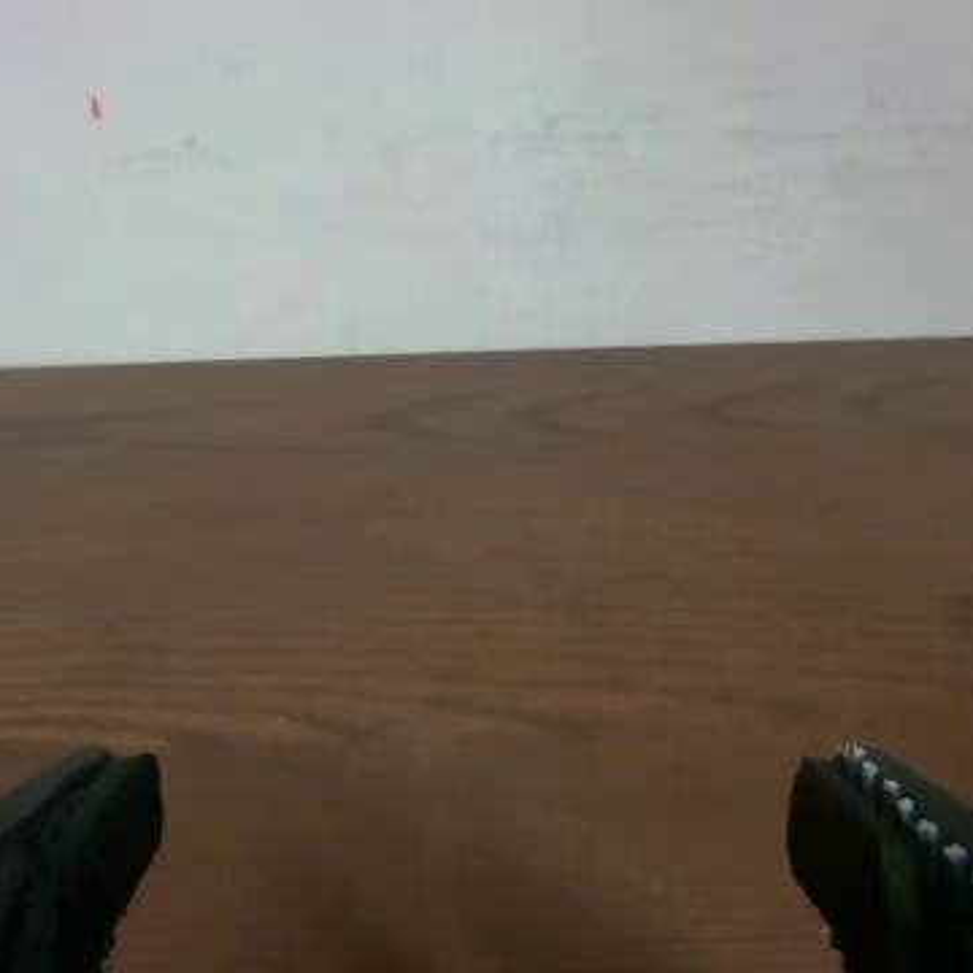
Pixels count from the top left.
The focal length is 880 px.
The wooden side board at <482, 598> is located 29 centimeters from the end effector's fingertips.
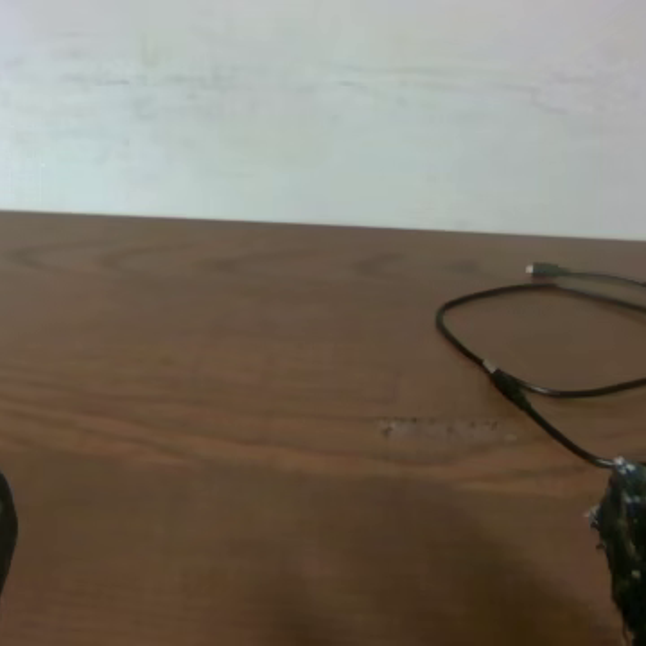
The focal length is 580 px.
The wooden side board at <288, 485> is located 23 centimeters from the end effector's fingertips.
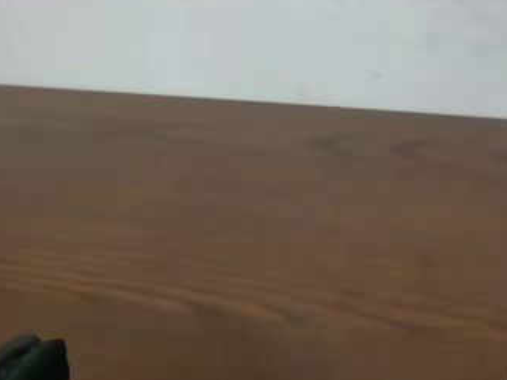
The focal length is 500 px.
The wooden side board at <292, 264> is located 27 centimeters from the end effector's fingertips.
